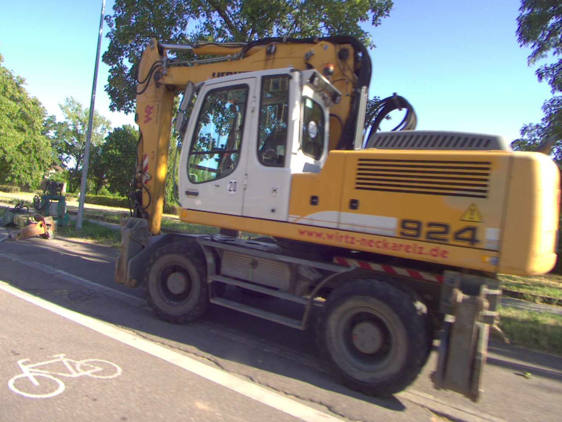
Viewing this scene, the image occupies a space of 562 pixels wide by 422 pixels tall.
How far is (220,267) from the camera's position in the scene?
4824 mm

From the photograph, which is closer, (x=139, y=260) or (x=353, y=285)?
(x=353, y=285)

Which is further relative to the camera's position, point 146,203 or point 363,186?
point 146,203

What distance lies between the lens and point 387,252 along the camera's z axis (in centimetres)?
354

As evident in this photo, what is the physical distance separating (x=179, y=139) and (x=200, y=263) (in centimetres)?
167

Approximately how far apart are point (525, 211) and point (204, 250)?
3406 millimetres

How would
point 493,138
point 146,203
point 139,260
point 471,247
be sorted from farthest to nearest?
point 146,203, point 139,260, point 493,138, point 471,247

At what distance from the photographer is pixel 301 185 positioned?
13.2ft

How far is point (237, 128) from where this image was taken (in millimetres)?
5514

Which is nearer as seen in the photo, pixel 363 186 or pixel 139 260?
pixel 363 186

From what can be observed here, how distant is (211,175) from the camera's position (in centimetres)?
462

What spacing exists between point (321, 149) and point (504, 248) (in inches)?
97.4

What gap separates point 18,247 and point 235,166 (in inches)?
302

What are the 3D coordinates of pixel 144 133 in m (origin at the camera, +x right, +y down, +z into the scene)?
(-2.79, -1.52, 7.32)

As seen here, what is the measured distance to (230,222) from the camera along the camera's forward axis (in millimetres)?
4496

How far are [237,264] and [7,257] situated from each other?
6.48 metres

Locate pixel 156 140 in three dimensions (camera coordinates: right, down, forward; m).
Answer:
(-2.48, -1.35, 7.14)

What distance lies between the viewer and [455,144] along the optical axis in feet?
11.8

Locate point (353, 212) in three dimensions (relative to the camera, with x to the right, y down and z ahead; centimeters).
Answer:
(74, 2, 372)

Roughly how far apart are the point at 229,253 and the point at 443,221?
2.46m

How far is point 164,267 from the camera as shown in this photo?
4.90 metres

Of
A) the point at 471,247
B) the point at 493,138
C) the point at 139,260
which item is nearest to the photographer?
the point at 471,247

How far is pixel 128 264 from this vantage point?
528 centimetres
